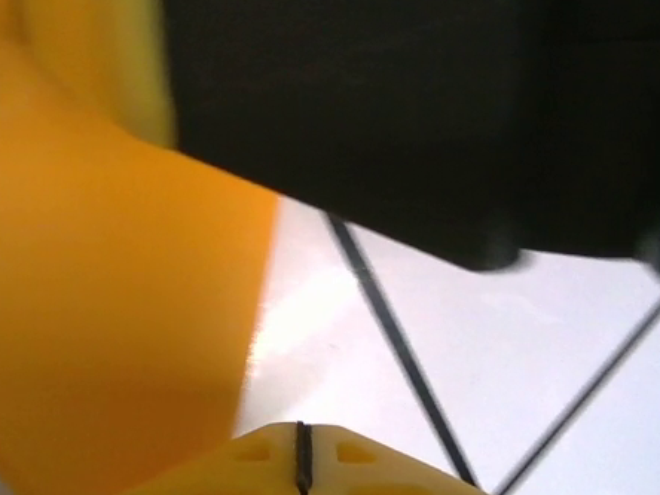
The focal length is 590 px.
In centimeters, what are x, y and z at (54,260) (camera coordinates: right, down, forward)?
(-4.2, 0.2, 8.7)

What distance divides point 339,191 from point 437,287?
8.1 cm

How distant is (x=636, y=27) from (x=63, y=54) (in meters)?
0.06

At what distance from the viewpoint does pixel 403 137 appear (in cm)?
5.1

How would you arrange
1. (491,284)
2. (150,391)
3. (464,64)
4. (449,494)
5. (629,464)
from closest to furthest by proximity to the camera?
(464,64) → (449,494) → (150,391) → (491,284) → (629,464)

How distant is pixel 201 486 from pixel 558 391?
11.6 centimetres

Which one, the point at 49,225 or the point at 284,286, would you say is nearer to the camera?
the point at 49,225

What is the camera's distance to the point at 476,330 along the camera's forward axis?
139 mm

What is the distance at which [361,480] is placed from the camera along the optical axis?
2.88 inches

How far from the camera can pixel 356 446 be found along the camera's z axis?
0.272ft

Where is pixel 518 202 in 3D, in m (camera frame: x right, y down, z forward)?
(0.017, -0.004, 0.054)

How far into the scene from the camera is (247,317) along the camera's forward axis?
10.6 cm

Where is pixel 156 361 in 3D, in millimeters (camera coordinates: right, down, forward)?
(-29, 19, 98)

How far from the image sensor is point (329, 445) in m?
0.08

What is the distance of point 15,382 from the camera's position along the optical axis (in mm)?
86

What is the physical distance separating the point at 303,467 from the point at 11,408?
1.81 inches

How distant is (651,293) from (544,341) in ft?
0.16

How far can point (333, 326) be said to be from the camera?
11.7 centimetres

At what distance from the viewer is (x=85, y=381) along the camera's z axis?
0.301ft

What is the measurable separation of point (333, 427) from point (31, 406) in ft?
0.15

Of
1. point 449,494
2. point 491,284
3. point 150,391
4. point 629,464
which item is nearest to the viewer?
point 449,494

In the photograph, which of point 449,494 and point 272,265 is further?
point 272,265

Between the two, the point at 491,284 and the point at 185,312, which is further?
the point at 491,284
